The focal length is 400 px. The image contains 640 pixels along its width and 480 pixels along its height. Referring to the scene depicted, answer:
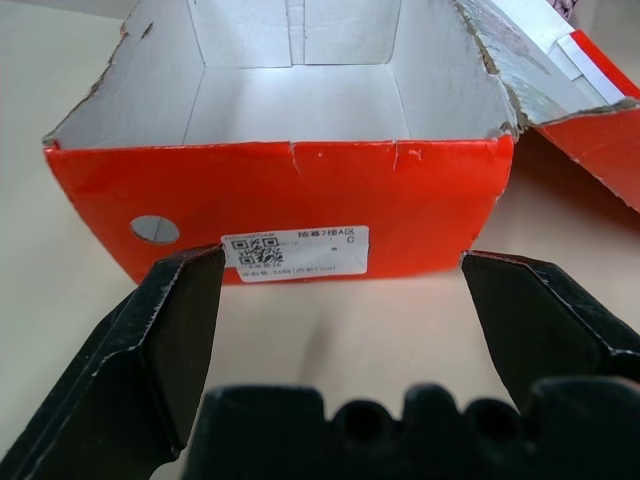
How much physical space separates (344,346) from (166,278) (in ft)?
0.303

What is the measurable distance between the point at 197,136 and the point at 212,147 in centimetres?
15.0

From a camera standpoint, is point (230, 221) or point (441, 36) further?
point (441, 36)

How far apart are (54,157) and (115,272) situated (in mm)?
56

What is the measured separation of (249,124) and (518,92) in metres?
0.169

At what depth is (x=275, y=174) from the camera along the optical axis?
115 mm

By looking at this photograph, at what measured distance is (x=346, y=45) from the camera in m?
0.296

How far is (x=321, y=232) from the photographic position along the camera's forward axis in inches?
5.50

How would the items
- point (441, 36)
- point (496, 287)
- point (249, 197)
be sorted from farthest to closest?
point (441, 36), point (249, 197), point (496, 287)

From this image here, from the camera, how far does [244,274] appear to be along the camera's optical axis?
0.518ft

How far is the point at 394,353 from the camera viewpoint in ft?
0.480

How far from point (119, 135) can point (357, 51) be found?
0.669 ft

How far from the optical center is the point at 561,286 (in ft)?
0.229

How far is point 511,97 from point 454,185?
0.041 metres

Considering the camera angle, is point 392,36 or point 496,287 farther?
point 392,36

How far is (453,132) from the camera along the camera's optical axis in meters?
0.170

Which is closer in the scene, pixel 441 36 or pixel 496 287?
pixel 496 287

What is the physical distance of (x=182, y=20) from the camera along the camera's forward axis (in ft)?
0.858

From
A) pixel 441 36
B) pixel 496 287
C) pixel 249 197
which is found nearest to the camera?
pixel 496 287

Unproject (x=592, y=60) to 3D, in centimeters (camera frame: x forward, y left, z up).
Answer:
(23.3, -16.4, 10.6)

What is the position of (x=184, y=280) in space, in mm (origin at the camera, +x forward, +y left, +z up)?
(72, 24, -7)

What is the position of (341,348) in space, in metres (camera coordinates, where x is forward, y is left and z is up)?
(0.147, -0.010, -0.040)

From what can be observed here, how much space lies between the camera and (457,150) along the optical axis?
4.55 inches
